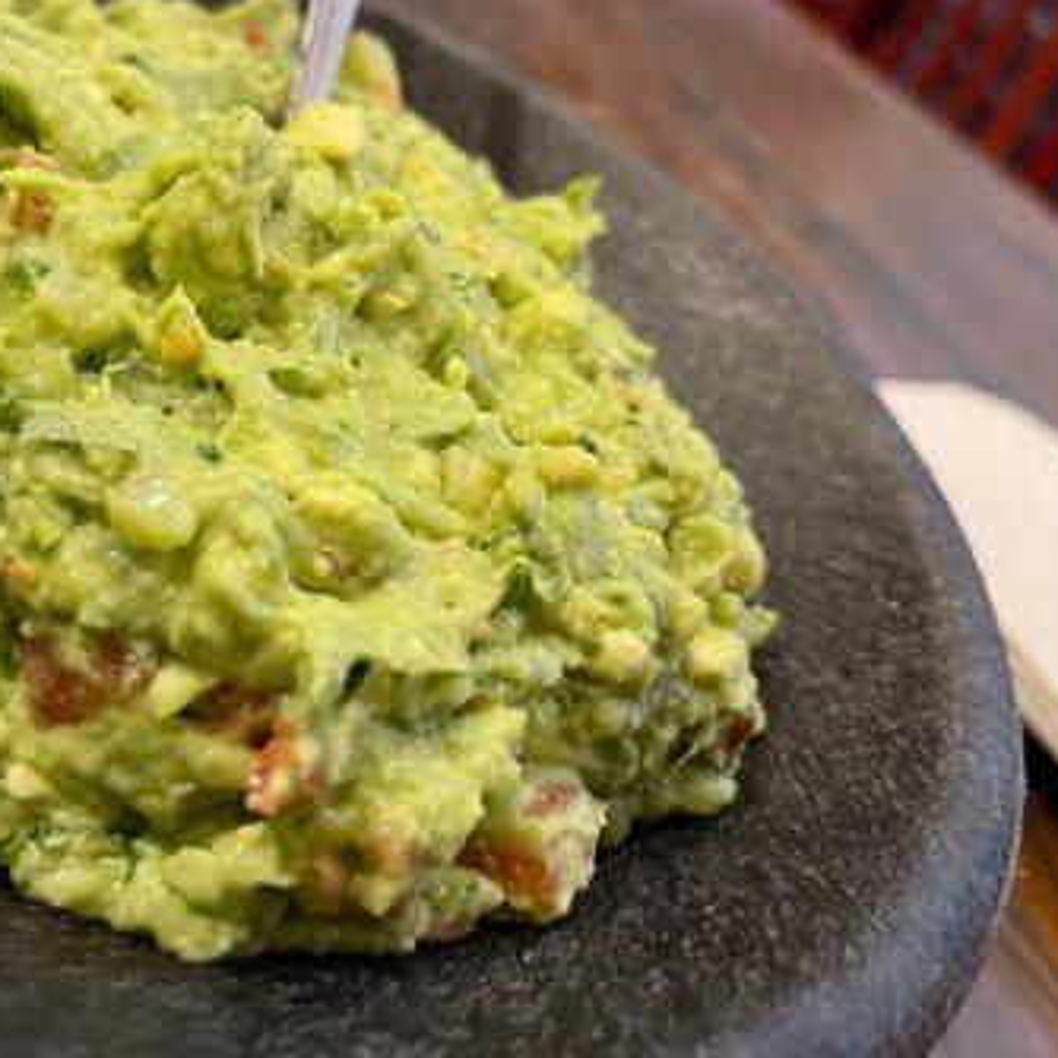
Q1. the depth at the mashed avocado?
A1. 270 millimetres

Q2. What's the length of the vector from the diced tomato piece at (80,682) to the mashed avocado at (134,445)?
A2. 26 millimetres

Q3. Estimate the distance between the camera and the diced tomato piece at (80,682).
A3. 268 millimetres

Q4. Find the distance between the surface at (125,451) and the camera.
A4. 270 millimetres

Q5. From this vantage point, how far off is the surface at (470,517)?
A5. 287 millimetres

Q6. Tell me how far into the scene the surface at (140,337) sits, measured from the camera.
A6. 283 millimetres

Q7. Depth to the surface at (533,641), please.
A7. 281 millimetres

